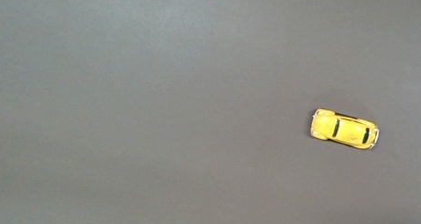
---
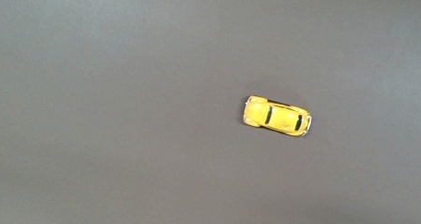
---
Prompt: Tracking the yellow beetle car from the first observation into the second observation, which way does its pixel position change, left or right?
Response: left

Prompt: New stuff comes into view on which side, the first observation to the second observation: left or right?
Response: right

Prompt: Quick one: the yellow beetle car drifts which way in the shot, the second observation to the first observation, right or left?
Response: right

